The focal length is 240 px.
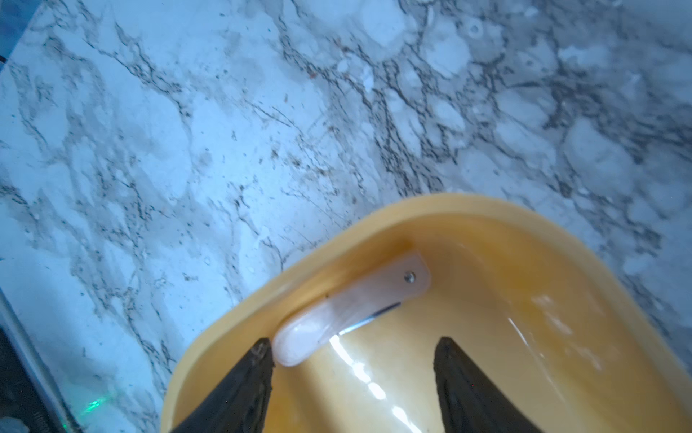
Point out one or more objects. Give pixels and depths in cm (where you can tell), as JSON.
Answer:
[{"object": "box", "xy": [449, 206]}, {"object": "knife", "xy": [360, 304], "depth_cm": 13.1}]

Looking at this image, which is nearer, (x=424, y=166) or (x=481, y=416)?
(x=481, y=416)

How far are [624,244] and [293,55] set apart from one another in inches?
7.95

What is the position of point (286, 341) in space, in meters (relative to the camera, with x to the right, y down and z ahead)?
(-0.033, 0.065, 0.134)

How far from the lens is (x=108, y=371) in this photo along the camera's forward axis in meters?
0.177

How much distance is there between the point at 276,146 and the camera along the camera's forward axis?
15.3 centimetres

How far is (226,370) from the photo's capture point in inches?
4.48

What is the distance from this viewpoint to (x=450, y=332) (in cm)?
13.0

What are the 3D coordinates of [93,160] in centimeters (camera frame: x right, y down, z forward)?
(-19.1, -3.8, 18.2)

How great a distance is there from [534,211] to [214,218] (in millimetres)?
188

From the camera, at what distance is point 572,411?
0.390 feet

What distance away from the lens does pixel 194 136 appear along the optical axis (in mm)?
165

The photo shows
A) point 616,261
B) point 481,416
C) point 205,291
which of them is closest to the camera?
point 481,416

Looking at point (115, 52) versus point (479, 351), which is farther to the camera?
point (115, 52)

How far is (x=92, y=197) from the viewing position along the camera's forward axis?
0.182 m

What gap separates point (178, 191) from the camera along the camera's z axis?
167 millimetres

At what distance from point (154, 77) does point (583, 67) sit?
0.861 feet

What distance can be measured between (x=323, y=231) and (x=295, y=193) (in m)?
0.028
